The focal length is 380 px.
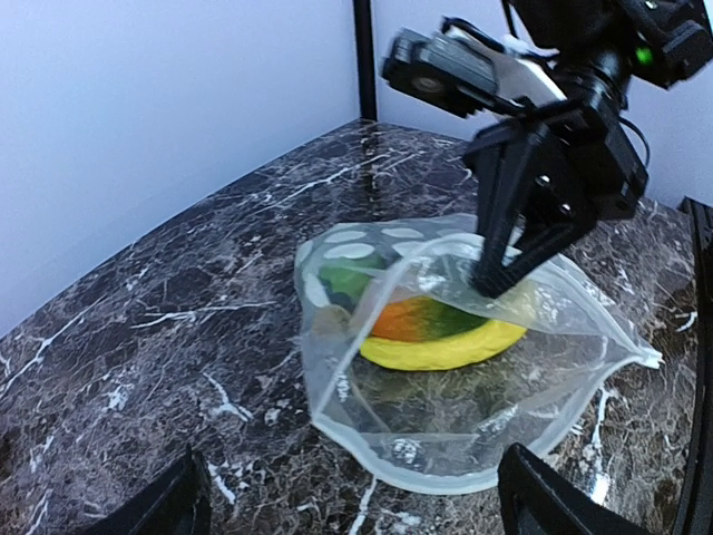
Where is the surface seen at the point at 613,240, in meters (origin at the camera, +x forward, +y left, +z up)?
(0.425, -0.357, 0.039)

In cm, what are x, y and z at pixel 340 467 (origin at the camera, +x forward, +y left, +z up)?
(25.4, 0.5, -14.5)

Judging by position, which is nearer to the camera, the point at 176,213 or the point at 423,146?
the point at 176,213

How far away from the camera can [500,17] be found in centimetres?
56.8

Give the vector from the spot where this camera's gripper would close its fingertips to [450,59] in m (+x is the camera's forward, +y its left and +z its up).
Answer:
(0.058, -0.044, 0.148)

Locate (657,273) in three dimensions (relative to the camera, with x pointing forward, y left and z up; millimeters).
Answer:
(368, -389, -6)

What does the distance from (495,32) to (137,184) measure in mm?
687

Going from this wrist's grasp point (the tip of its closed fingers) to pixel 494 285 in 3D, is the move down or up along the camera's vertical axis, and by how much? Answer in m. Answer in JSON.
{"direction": "up", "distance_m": 0.046}

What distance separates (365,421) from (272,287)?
0.189 metres

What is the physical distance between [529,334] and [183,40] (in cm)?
61.0

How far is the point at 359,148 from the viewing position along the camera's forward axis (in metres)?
0.683

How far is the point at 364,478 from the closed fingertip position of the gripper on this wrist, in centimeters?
18.2

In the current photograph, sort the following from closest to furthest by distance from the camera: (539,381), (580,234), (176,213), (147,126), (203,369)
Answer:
1. (580,234)
2. (539,381)
3. (203,369)
4. (147,126)
5. (176,213)

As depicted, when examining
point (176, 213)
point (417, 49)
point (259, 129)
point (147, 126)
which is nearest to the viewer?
point (417, 49)

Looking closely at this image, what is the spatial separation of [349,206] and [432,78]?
1.206 ft

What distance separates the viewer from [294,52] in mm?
654

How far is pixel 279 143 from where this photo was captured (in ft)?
2.354

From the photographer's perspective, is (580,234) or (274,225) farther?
(274,225)

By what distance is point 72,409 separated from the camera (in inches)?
11.58

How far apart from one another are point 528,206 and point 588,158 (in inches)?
1.81

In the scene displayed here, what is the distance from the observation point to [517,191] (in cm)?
16.6

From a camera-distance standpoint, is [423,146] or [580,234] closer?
[580,234]

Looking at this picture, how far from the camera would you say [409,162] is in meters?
0.622

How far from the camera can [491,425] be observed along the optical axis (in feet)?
0.870

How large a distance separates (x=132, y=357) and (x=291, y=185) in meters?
0.357

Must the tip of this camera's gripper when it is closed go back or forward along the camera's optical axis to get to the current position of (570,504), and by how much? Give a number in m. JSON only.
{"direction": "back", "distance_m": 0.034}

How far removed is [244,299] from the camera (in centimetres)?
39.9
